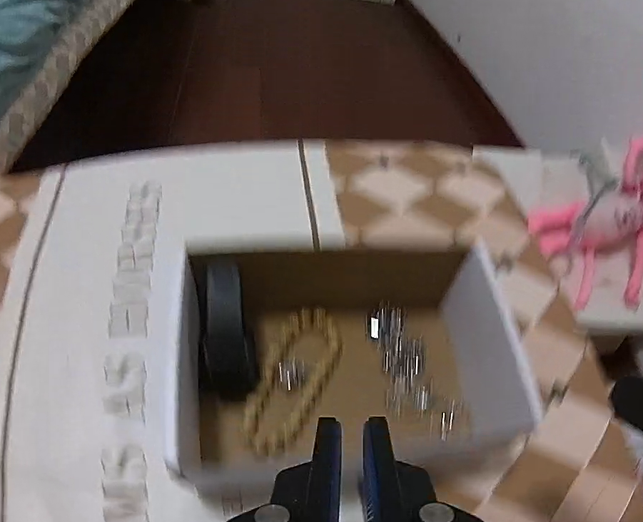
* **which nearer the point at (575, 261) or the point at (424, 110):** point at (575, 261)
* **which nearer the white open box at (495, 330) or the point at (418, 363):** white open box at (495, 330)
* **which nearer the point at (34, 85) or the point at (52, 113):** point at (34, 85)
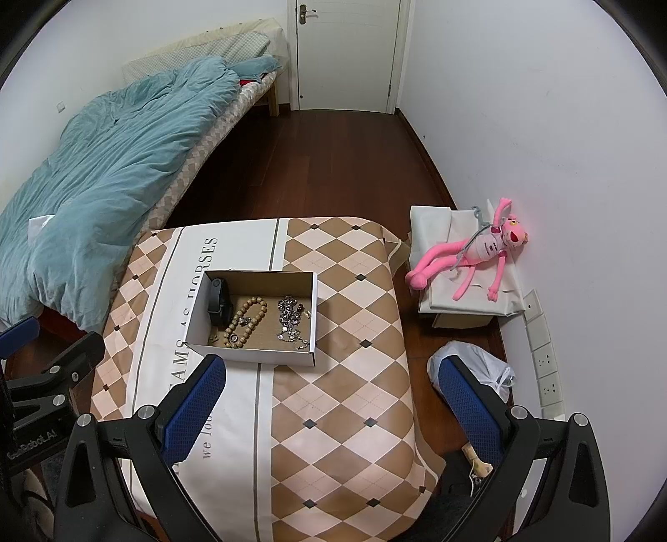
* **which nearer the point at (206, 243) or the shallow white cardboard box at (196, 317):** shallow white cardboard box at (196, 317)
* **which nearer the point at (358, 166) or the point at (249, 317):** point at (249, 317)
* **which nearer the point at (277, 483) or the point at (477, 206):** point at (277, 483)
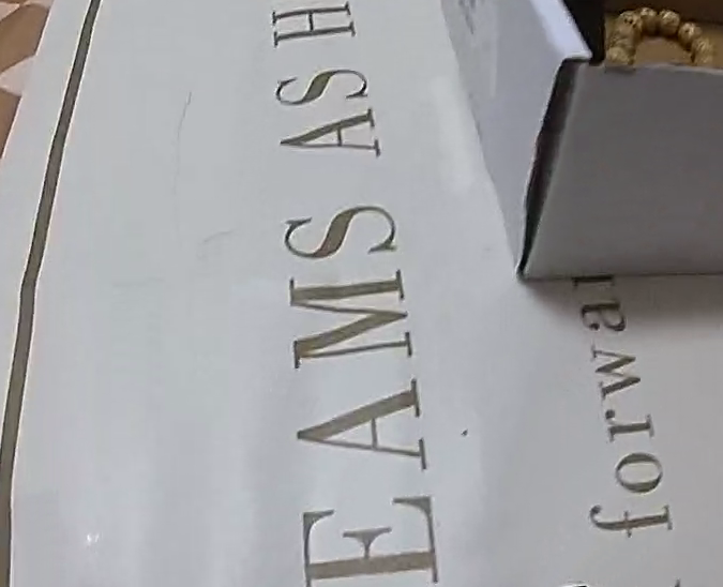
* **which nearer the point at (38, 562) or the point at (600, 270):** point at (38, 562)
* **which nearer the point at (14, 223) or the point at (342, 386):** point at (342, 386)
